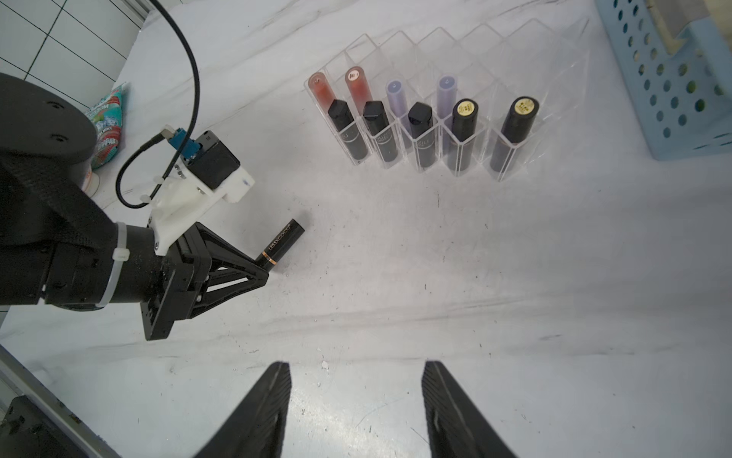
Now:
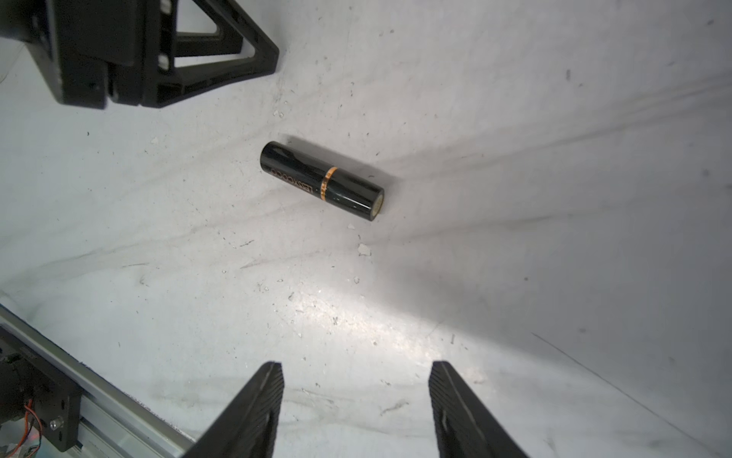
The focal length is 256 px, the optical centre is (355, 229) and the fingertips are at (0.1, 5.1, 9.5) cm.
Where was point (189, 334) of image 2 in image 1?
[199, 415]
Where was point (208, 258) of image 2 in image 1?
[225, 358]
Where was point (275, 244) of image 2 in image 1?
[272, 354]
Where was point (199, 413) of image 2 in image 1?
out of view
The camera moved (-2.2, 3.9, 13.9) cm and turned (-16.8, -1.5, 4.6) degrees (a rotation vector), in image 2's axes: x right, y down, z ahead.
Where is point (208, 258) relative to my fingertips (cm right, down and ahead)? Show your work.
In image 1: (225, 358)
Lens distortion: small
With the camera's turn undone = (225, 358) rotated by (16.8, 1.5, -4.6) degrees = (252, 281)
Shift in x = 252 - 208 = 44 px
Pixels from centre = 252 - 355 = -103 px
Depth = (focal length × move right - pixels from centre × move ahead) / shift = (256 × (-2.2) - (-103) × 13.9) / 44 = (-563.2 - (-1431.7)) / 44 = 868.5 / 44 = 19.7 cm
Right of the camera ≈ -11.2 cm
Down from the camera ≈ 2.1 cm
Offset = (right, down, depth) - fingertips = (-11.2, 2.1, 19.7) - (0.1, 5.1, 9.5) = (-11.3, -3.0, 10.2) cm
Between the fingers? no
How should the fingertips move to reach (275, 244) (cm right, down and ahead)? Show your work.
In image 1: (272, 354)
Lens distortion: small, but non-square pixels can throw off triangulation
Estimated depth ≈ 18.1 cm
Right of the camera = (x - centre x) × depth / focal length = (275 - 355) × 18.1 / 256 = -5.7 cm
Down from the camera = (y - centre y) × depth / focal length = (244 - 229) × 18.1 / 256 = 1.1 cm
Offset = (right, down, depth) - fingertips = (-5.7, 1.1, 18.1) - (0.1, 5.1, 9.5) = (-5.8, -4.0, 8.6) cm
Between the fingers? no
